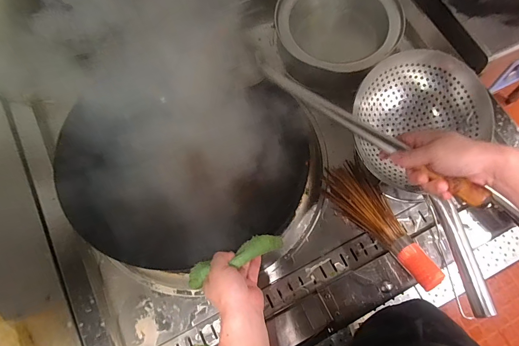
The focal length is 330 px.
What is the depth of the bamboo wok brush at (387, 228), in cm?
65.0
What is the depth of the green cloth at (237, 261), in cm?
51.4
